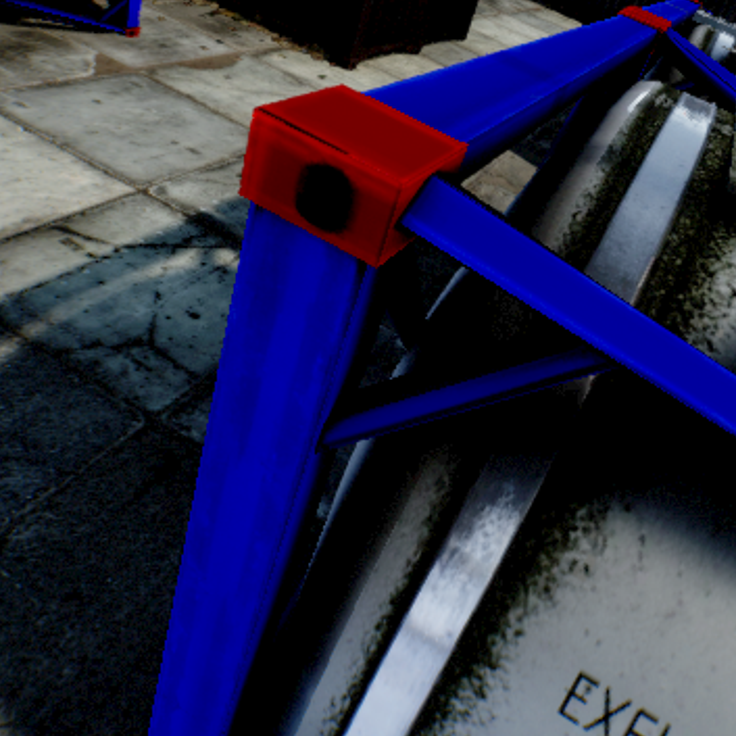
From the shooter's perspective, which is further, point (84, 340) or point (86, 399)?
point (84, 340)

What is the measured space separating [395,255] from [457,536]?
63cm

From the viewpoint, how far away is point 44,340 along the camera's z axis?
15.3 ft

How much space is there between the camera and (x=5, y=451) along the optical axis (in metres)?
4.04

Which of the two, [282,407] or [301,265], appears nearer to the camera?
[301,265]

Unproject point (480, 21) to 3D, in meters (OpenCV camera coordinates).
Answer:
(2.95, -9.12, 16.17)

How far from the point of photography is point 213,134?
7.41 meters

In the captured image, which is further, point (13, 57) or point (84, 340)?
point (13, 57)

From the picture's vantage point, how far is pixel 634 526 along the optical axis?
1.24 meters

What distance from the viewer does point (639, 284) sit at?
131 centimetres

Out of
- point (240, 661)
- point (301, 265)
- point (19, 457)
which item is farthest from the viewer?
point (19, 457)

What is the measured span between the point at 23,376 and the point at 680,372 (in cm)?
429

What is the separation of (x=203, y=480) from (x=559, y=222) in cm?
87

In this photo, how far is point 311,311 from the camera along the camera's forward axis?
100 centimetres

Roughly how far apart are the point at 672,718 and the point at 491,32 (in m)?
17.1

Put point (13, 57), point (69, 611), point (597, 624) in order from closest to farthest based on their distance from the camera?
point (597, 624), point (69, 611), point (13, 57)

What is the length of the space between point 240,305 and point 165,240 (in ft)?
16.5

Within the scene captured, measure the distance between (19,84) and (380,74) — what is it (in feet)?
17.9

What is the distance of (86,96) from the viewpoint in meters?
7.30

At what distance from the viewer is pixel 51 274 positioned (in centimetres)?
514

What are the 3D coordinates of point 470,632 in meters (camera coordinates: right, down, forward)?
(0.21, 0.50, 1.38)

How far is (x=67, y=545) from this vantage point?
12.3 ft

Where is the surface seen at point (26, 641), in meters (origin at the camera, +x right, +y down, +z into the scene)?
(-1.43, 1.13, 3.39)
